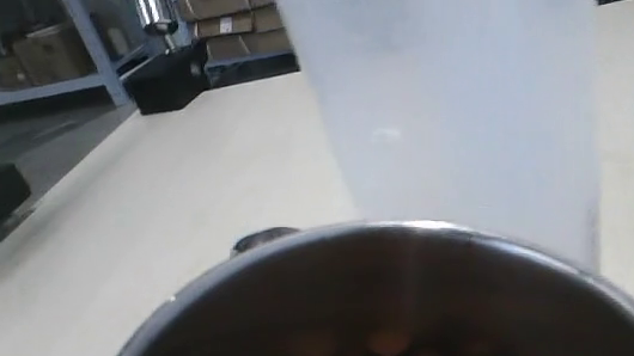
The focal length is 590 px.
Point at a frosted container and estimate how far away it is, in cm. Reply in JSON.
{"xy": [456, 102], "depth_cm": 13.1}
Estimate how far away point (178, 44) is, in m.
0.553
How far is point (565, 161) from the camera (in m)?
0.138
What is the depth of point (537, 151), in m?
0.136
